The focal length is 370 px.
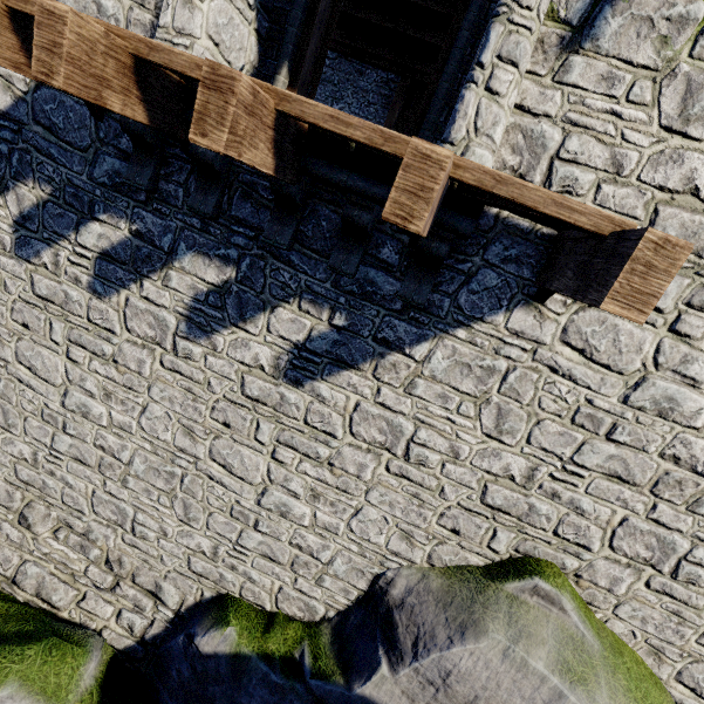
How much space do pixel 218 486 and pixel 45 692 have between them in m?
3.99

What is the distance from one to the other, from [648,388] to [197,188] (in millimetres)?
5607

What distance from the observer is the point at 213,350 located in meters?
5.18

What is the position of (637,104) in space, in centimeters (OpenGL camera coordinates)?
(267, 232, -347)

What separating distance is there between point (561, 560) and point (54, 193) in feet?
27.2

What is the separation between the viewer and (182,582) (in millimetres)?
6523

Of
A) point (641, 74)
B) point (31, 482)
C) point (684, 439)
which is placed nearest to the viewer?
point (641, 74)

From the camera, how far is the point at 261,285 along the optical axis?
4.78 m

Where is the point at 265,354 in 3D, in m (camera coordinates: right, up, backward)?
(-1.16, -0.03, -5.02)

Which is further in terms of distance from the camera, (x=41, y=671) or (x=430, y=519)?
(x=41, y=671)

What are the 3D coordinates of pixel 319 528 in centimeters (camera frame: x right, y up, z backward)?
(-49, -262, -557)

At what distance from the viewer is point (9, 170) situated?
16.9 feet

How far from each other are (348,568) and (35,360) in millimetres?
5825

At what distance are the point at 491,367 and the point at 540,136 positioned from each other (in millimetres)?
2436

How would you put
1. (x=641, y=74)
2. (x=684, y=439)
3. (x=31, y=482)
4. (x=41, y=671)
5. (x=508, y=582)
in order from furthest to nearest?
(x=31, y=482)
(x=41, y=671)
(x=508, y=582)
(x=684, y=439)
(x=641, y=74)

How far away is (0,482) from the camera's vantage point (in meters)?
6.85

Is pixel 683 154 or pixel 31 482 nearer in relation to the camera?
pixel 683 154

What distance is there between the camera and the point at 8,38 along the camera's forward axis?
3415mm

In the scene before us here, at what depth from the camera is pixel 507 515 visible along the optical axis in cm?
484

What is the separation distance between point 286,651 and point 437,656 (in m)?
2.41

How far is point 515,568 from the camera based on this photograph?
4839 millimetres

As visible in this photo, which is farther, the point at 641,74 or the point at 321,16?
the point at 321,16

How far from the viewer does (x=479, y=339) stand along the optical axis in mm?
4343
